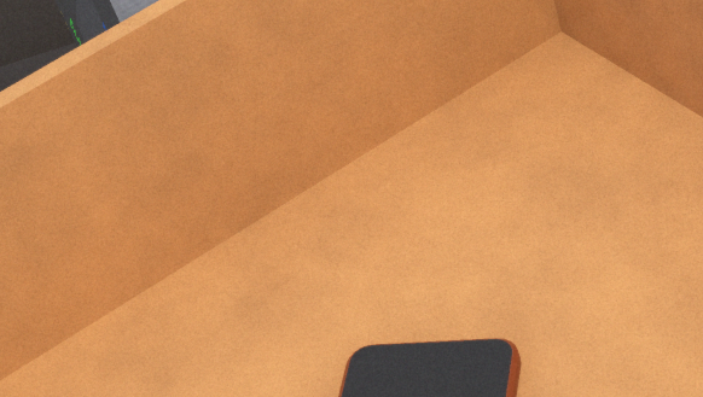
So how far is the point at (447, 366) from the point at (565, 352)? I need it in cm.
Approx. 4.5 cm.

What's the camera's distance to the point at (668, 122)? I need it in cm.
Approx. 67.4 cm.

Is the point at (302, 177) nearer to the point the photo was taken from than the point at (565, 352)? (yes/no)
No.

Please compute the straight-line distance between the point at (668, 122) and the point at (430, 319). I need it in cm.
Approx. 14.1 cm.

If you measured straight from the point at (22, 129) to the point at (302, 177) with a ruler, what would you get? I need it in cm.
Approx. 13.9 cm.

Checking: how far is the point at (447, 366) from my camera right now? I need it in cm.
Approx. 59.2 cm.

Tell me the distance from the camera to the point at (430, 319). I need it in cm.
Approx. 62.5 cm.

How far from the camera would you say the point at (22, 129) is? I need it in cm.
Approx. 61.9 cm.

